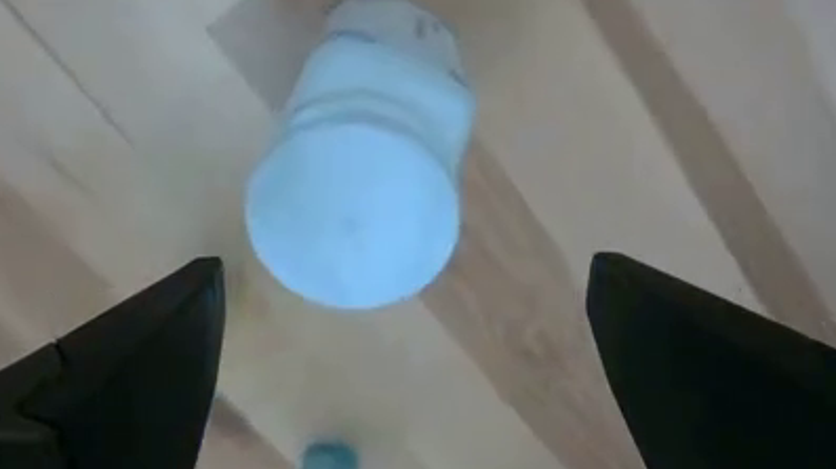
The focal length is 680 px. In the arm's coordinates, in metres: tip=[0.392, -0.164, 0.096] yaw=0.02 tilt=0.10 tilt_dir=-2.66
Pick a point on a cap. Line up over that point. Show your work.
Cap: pixel (352, 213)
Going straight down, the gripper lands at: (407, 242)
Offset right in the picture ≈ -0.010 m
Offset up in the picture ≈ 0.005 m
Picture right, in the arm's axes = (cos(yaw), sin(yaw)) = (cos(0.02), sin(0.02)) = (1.000, 0.020)
Picture up, in the arm's axes = (-sin(yaw), cos(yaw)) = (-0.020, 1.000)
Move = offset right · picture right + offset up · picture up = -0.010 · (1.000, 0.020) + 0.005 · (-0.020, 1.000) = (-0.010, 0.005) m
Target = tip + move = (0.392, -0.164) + (-0.010, 0.005) = (0.382, -0.159) m
Distance to move = √((-0.010)² + 0.005²) = 0.011 m
Lined up to begin with (within 0.02 m)? 0.011 < 0.02, so yes
